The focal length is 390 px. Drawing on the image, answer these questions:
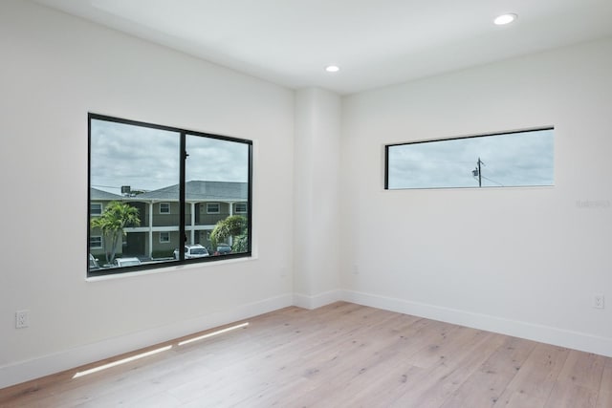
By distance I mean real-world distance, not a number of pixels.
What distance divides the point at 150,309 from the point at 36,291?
0.90 m

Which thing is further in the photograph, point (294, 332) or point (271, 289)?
point (271, 289)

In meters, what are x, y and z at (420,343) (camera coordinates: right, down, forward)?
(1.03, 1.26, 3.48)

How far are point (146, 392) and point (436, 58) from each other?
3728 mm

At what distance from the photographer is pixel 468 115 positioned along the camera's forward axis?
401 centimetres

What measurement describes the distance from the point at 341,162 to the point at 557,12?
9.01 feet

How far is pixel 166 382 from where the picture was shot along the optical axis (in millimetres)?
2678

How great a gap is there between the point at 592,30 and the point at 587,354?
2672mm

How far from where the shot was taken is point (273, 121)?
4.56 m

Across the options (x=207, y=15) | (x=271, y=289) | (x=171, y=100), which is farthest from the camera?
(x=271, y=289)

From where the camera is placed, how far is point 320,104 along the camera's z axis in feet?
15.6

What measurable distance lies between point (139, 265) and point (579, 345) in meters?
3.90

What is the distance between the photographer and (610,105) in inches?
128

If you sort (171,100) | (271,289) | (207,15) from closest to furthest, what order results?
1. (207,15)
2. (171,100)
3. (271,289)

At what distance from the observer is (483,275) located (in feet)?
12.7

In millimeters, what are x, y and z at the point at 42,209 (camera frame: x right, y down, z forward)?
(-1902, 41, 2785)

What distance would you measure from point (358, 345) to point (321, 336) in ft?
1.23

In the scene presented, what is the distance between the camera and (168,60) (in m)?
3.55

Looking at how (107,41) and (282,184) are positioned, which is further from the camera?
(282,184)

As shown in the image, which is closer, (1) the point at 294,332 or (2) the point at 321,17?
(2) the point at 321,17

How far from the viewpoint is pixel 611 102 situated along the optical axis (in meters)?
3.24

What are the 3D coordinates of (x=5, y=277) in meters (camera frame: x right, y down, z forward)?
(-2.04, 0.50, 2.62)

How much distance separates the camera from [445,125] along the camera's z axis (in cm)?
418
